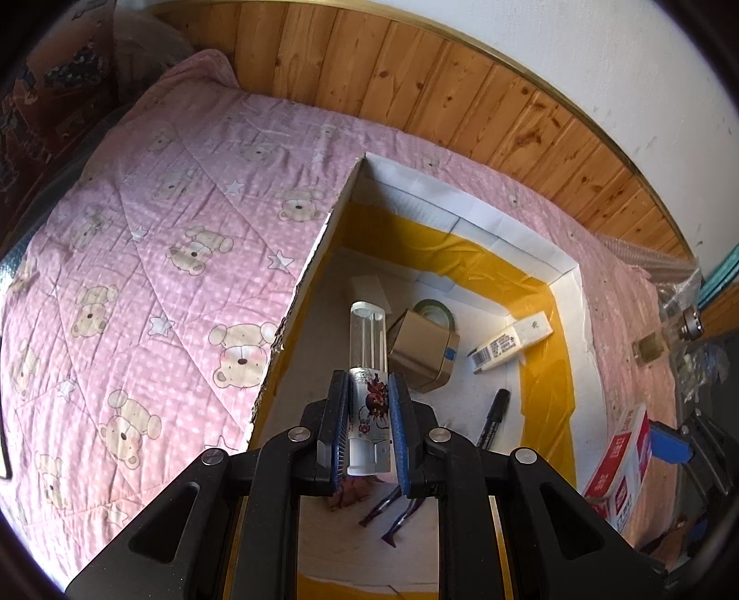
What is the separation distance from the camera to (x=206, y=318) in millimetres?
219

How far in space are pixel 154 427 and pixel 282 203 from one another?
26.2 cm

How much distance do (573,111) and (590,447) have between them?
551 millimetres

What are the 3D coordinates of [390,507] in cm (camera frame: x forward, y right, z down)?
(18.7, 2.0, 16.3)

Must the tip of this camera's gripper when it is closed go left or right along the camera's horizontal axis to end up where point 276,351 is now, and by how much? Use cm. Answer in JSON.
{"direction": "left", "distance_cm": 3.4}

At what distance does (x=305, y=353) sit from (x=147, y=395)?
0.474 feet

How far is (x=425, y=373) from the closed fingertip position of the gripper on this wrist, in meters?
0.09

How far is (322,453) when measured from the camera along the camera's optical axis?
0.236 ft

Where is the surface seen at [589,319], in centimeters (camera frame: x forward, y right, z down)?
(18.4, 18.7, 1.1)

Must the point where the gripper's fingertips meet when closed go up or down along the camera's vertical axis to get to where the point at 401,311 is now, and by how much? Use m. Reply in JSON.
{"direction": "up", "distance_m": 0.030}

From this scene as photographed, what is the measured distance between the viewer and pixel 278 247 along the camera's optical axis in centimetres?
27.2

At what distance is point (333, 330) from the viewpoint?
0.25 m

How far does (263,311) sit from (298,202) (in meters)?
0.14

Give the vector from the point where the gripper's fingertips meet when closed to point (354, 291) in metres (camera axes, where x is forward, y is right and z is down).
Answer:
(0.119, -0.010, -0.047)

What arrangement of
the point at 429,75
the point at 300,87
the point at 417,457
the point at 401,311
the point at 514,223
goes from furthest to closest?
1. the point at 300,87
2. the point at 429,75
3. the point at 401,311
4. the point at 514,223
5. the point at 417,457

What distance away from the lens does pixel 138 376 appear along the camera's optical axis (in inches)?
6.96

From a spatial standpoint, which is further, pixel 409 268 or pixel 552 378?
pixel 409 268

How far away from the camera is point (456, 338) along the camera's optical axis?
0.22 meters

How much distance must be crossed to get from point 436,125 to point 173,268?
48.9 cm

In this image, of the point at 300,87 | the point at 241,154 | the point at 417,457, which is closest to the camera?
the point at 417,457

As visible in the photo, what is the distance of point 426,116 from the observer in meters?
0.43

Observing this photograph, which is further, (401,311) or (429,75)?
(429,75)

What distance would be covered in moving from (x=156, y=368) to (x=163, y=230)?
0.15 metres

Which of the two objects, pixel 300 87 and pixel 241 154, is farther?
pixel 300 87

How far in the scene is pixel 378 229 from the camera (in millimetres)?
245

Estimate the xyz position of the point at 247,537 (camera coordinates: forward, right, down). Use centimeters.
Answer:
(4.1, -2.5, 4.8)

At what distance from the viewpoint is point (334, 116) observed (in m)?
0.42
